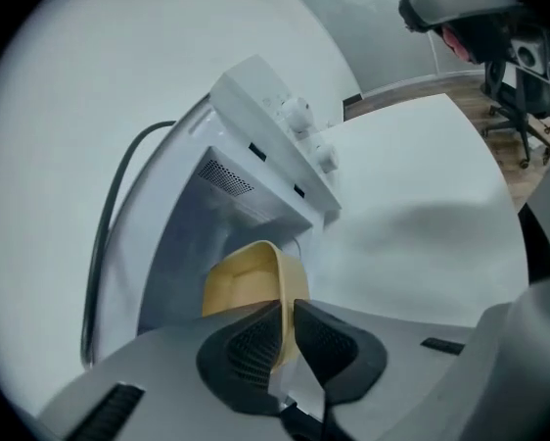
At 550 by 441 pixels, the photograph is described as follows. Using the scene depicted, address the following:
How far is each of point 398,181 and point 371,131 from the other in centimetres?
16.7

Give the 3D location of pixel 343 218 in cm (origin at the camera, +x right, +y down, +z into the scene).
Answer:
(12.1, -0.5, 24.7)

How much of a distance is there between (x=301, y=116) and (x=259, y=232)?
0.205 m

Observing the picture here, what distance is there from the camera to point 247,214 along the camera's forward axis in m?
0.246

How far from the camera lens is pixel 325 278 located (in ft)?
0.736

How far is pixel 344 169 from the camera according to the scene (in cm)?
29.0

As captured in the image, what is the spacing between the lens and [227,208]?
0.793 feet

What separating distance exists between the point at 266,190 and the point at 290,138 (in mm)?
62

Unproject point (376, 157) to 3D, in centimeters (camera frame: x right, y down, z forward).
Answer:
(20.2, -13.1, 24.7)

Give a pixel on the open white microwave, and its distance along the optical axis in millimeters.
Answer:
[268,140], 147 millimeters

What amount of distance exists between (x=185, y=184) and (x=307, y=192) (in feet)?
0.521

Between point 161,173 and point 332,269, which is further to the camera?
point 332,269

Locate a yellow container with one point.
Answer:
(252, 286)

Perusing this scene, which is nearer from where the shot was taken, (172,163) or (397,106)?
(172,163)

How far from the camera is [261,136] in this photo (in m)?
0.143

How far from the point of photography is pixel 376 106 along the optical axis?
53.53 inches

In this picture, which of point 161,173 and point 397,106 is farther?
point 397,106

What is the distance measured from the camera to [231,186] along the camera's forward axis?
176mm

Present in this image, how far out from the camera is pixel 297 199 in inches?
7.87
